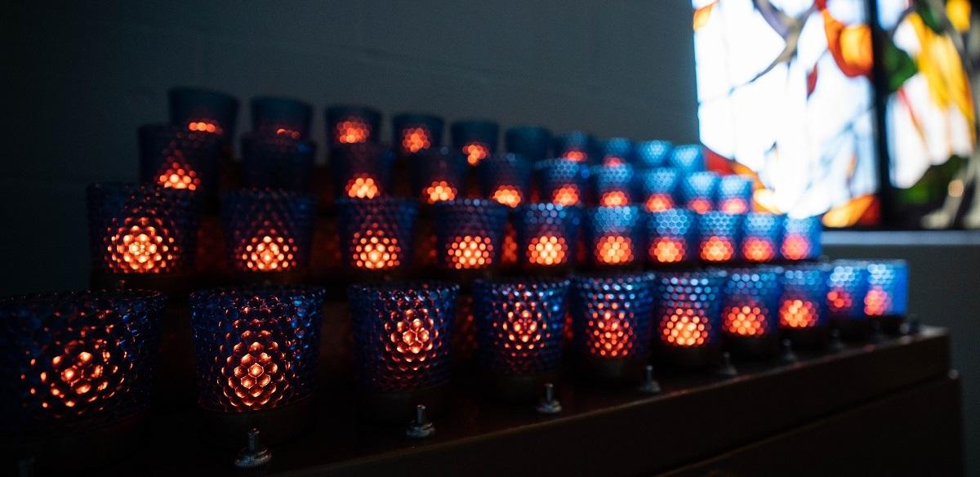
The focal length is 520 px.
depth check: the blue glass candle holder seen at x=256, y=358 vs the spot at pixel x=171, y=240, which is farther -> The spot at pixel x=171, y=240.
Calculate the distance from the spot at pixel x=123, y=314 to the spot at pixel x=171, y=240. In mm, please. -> 89mm.
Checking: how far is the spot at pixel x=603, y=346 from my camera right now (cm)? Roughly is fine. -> 32cm.
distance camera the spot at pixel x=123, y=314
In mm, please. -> 219mm.
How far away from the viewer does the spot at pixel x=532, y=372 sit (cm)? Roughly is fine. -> 29cm.
